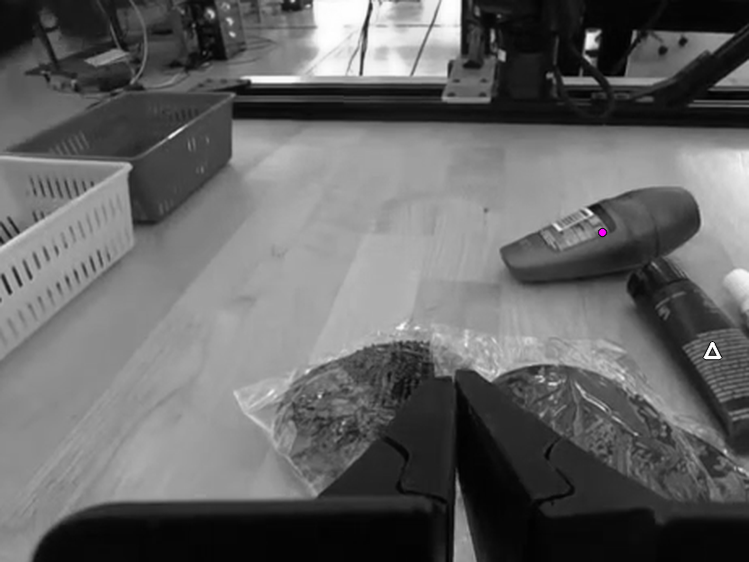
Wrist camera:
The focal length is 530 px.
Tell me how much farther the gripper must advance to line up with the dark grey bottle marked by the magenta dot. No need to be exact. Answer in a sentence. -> It's 8in.
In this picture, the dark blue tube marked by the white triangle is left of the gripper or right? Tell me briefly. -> Right, I think.
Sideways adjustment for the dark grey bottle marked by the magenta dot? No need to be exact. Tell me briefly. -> Maybe 4in right.
